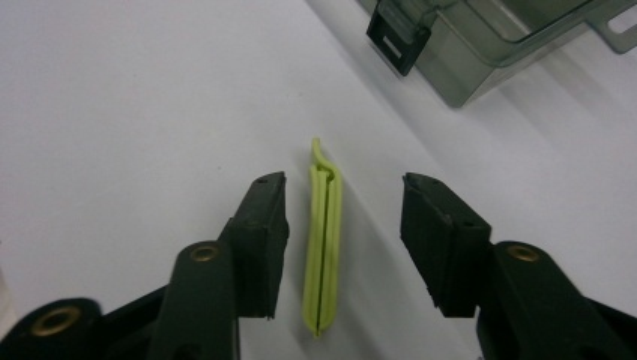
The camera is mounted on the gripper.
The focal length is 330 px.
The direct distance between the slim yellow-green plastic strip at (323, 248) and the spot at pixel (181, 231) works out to 5.2 centimetres.
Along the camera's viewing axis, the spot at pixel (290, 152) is 13.0 centimetres out.
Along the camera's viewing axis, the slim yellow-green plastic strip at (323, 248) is 11.4 centimetres out.
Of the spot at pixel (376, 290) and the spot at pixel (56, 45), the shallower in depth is the spot at pixel (376, 290).
